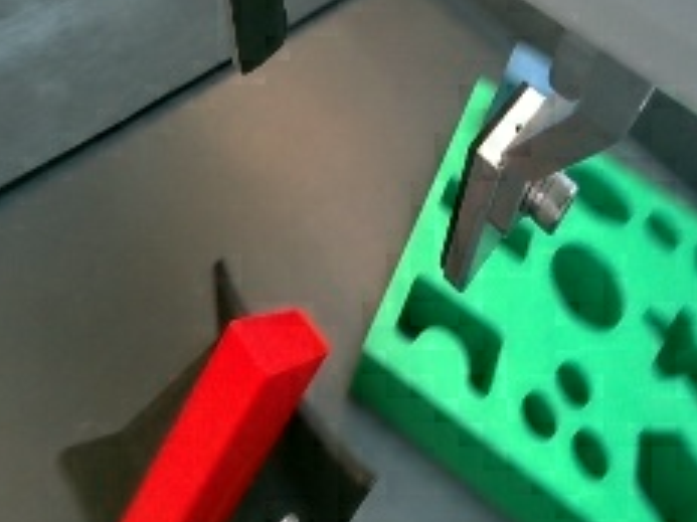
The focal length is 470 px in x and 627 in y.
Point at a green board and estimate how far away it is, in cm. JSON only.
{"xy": [574, 384], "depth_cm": 29.9}
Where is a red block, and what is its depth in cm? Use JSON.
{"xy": [257, 372], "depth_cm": 18.6}
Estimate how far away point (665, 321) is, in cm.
32.3
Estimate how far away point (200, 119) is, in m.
0.406
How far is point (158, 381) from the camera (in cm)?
30.0
